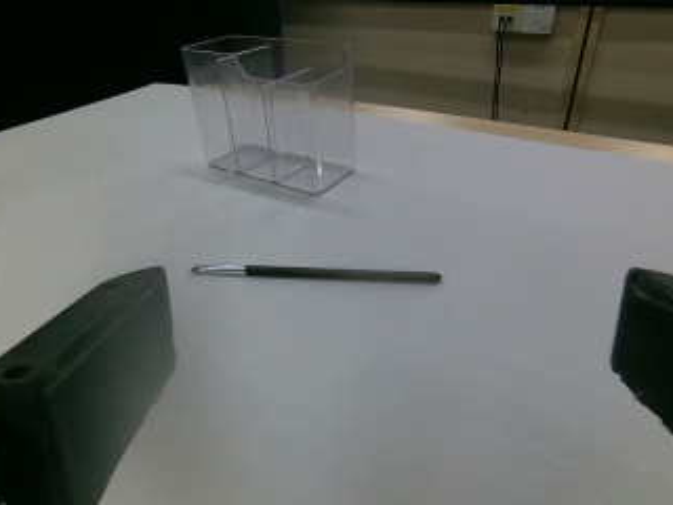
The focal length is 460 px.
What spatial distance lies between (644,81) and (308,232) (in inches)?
54.53

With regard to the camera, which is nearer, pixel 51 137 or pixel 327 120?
pixel 327 120

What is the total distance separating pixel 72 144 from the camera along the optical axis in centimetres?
48.5

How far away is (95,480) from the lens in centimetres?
6.5

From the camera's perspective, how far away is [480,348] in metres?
0.218

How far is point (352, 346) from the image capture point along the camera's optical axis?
225 mm

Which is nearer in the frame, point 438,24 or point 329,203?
point 329,203

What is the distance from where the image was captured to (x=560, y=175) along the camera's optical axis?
1.187 feet

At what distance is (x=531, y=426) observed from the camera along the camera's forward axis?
0.182 m

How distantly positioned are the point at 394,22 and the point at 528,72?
46.6 cm

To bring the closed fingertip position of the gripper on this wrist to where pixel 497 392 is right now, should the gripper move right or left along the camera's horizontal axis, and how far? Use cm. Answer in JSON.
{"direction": "right", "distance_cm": 5.8}

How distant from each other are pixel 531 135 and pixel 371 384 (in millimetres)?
393

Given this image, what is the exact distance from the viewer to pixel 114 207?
1.184ft

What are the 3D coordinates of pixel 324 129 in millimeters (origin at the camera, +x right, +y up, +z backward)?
(-8, 90, -336)

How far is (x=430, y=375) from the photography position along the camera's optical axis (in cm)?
20.7

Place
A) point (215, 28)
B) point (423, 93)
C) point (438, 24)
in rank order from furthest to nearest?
point (423, 93), point (438, 24), point (215, 28)

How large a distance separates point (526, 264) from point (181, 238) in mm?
225

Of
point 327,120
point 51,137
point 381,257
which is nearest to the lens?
point 381,257

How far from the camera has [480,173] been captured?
1.223 feet

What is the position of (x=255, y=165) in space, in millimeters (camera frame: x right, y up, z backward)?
(-66, 71, -376)

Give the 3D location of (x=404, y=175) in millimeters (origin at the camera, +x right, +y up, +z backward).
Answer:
(57, 64, -378)

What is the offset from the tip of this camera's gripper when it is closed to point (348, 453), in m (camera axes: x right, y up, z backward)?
(-0.008, -0.072, -0.066)

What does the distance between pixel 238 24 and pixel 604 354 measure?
4.169 feet

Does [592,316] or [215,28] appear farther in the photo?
[215,28]

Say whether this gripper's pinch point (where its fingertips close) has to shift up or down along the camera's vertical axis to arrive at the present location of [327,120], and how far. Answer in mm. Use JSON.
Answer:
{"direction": "up", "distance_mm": 102}

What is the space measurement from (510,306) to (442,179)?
0.506 feet

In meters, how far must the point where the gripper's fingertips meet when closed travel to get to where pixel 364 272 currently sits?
0.155
